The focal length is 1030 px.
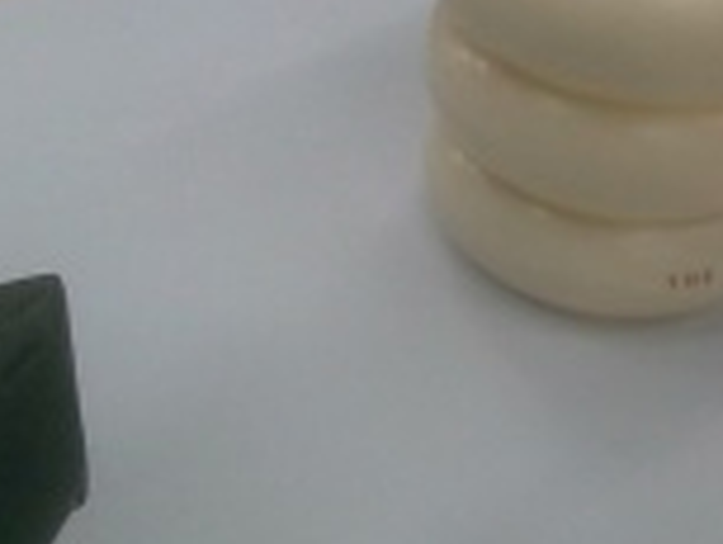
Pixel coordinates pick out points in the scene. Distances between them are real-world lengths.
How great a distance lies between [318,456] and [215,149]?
11.7cm

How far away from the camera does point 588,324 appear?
0.255 metres

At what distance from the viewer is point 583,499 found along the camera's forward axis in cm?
22.0

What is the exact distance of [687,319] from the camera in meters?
0.255

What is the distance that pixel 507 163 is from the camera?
9.02 inches

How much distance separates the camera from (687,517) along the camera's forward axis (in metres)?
0.215

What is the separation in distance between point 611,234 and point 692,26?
0.187ft

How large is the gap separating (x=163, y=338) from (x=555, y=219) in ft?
0.328

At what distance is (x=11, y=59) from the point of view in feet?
1.142

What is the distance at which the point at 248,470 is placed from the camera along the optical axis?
0.230m

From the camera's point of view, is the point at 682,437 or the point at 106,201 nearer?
the point at 682,437

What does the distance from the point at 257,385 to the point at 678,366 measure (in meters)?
0.101

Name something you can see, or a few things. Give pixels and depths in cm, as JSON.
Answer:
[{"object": "cream holder", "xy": [654, 59], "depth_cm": 19.5}, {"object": "white table", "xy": [153, 182], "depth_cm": 30.1}]

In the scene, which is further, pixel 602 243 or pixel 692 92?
pixel 602 243

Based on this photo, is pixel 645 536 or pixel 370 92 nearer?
pixel 645 536

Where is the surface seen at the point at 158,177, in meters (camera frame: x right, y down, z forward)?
(-0.058, -0.028, 0.302)

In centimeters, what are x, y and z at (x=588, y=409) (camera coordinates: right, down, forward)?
(5.3, 3.2, 23.7)

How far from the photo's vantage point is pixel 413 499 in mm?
222
